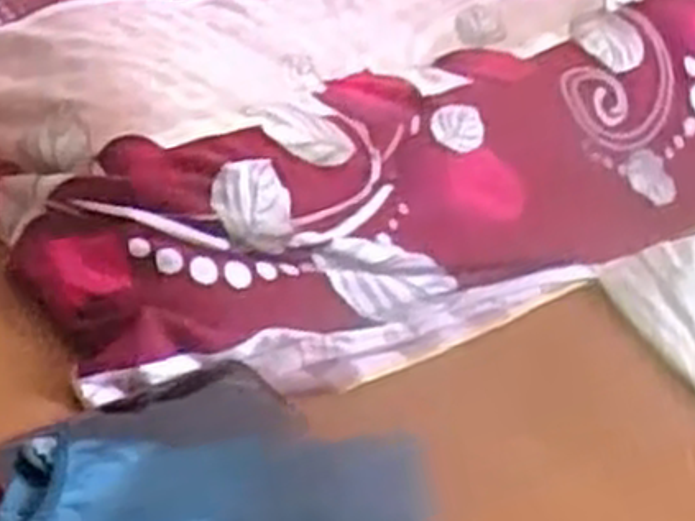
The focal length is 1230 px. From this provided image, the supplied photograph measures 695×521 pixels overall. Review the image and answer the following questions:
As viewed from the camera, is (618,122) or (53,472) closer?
(53,472)

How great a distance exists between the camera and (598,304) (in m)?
0.77

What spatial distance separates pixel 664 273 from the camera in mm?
791

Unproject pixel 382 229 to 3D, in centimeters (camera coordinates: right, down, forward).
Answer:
(2.0, -1.9, 75.8)

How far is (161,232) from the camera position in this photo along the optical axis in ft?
2.28

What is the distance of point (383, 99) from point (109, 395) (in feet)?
1.00

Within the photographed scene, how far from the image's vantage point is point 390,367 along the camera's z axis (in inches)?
28.41

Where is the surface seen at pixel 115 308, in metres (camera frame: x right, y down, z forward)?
(-0.129, 0.027, 0.677)

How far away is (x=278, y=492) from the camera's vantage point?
1.772ft

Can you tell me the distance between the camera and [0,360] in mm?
692

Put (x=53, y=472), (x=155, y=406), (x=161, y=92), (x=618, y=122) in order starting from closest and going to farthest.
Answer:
(x=53, y=472) → (x=155, y=406) → (x=161, y=92) → (x=618, y=122)

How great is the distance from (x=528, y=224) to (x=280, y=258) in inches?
7.28

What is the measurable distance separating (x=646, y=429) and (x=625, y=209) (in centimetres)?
22.4

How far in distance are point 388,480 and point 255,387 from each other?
16.3 cm

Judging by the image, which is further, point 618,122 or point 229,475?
point 618,122

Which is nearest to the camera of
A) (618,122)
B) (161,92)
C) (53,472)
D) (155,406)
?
(53,472)

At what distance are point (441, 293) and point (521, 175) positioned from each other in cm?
12.1

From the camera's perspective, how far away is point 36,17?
0.81 m

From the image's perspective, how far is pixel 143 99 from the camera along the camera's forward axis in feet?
2.46

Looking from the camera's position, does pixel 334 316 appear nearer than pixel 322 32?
Yes

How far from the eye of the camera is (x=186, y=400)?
67.0cm

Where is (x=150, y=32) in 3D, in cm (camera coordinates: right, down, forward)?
(-13.3, -15.5, 82.1)

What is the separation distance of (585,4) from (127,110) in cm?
39.9
